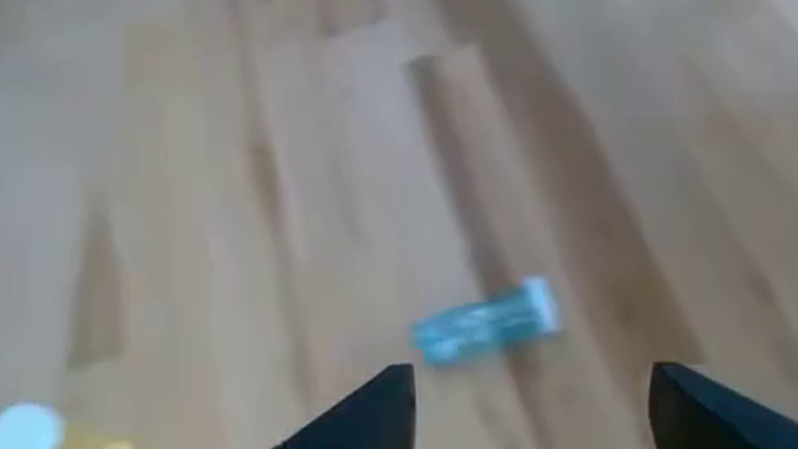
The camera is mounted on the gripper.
Looking at this shot, are the fingertips on the right side of the blue bottle near (477, 328)?
yes
Looking at this image, if the gripper moves 53 mm forward, will the fingertips travel beyond the white cap near (22, 438)?
no
Looking from the white cap near (22, 438) in the image, is the blue bottle near (477, 328) up or down?
up
Which horizontal direction does the white cap near (22, 438) take toward the blue bottle near (477, 328) in this image, right or left?
right
